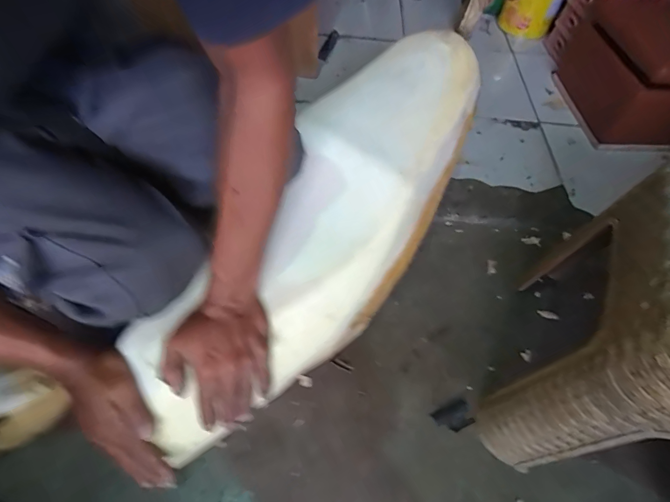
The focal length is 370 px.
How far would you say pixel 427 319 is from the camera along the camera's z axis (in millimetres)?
584

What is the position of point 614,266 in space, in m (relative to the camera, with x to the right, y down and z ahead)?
(0.288, 0.016, 0.384)

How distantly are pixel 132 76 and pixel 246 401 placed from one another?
413 mm

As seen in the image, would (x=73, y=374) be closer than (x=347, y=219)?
Yes

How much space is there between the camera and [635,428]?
1.049 feet

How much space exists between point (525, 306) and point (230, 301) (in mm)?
474

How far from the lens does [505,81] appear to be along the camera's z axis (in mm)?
933

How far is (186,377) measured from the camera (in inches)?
15.63

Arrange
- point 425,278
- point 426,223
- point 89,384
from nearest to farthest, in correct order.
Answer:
1. point 89,384
2. point 426,223
3. point 425,278

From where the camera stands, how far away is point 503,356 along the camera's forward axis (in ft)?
1.84

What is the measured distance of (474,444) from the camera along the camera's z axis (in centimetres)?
49.0

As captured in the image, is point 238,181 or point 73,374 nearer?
point 238,181

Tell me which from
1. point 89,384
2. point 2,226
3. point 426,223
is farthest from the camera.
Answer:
point 426,223

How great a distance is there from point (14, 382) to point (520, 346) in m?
0.68

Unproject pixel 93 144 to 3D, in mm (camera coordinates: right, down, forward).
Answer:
(-278, -123, 429)

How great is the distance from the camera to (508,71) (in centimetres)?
96.3

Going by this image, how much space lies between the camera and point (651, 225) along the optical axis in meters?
0.37

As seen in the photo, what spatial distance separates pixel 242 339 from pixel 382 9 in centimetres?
113.5

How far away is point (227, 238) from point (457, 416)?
1.257ft

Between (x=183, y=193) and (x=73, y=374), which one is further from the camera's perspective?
(x=183, y=193)

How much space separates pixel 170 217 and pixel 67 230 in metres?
0.09

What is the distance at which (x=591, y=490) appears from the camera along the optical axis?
18.53 inches

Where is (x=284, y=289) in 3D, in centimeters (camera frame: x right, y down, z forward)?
(-6.2, 4.8, 46.4)
